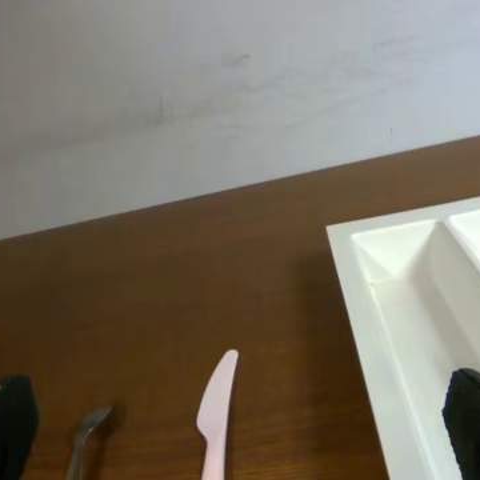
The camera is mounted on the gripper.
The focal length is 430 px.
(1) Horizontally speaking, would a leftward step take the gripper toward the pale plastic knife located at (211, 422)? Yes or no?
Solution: yes
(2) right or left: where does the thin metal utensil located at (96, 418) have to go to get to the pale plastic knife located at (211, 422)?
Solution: right
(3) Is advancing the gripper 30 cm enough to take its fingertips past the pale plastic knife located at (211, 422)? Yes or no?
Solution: yes
